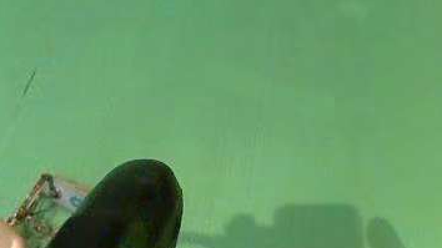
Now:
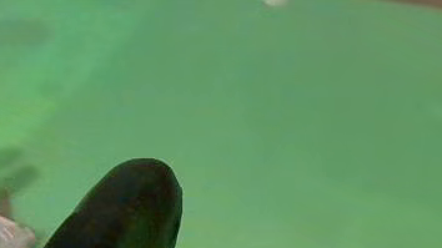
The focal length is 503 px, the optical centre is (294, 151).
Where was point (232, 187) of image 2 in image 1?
[148, 77]
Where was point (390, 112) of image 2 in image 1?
[300, 7]
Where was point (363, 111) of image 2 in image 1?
[275, 6]
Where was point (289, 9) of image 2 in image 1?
out of view
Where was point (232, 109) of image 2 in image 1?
[147, 6]
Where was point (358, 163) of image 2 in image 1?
[268, 53]
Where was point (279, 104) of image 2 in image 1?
[193, 1]
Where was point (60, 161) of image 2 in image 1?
out of view
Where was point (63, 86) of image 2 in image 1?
out of view
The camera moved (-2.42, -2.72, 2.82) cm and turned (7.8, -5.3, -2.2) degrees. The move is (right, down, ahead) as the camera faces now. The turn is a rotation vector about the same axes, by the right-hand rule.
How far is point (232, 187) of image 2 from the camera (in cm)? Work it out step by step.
In image 1: (148, 77)
Lens distortion: small
Without the rotation = (148, 77) rotated by (-7.8, 5.3, 2.2) degrees = (200, 142)
Shift in y = 142 - 187 = -45 px
Pixels from centre = 142 - 151 = -9 px
Depth = (focal length * move down - pixels from centre * move ahead) / shift = (503 * (-2.72) - (-9) * 2.82) / (-45) = (-1368.16 - (-25.38)) / (-45) = -1342.78 / (-45) = 29.8 cm
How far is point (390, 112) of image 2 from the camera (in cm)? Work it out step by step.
In image 1: (300, 7)
Lens distortion: small
Without the rotation = (300, 7) rotated by (-7.8, 5.3, 2.2) degrees = (350, 79)
Shift in x = 350 - 390 = -40 px
Pixels from centre = 350 - 294 = 56 px
Depth = (focal length * move right - pixels from centre * move ahead) / shift = (503 * (-2.42) - 56 * 2.82) / (-40) = (-1217.26 - 157.92) / (-40) = -1375.18 / (-40) = 34.4 cm
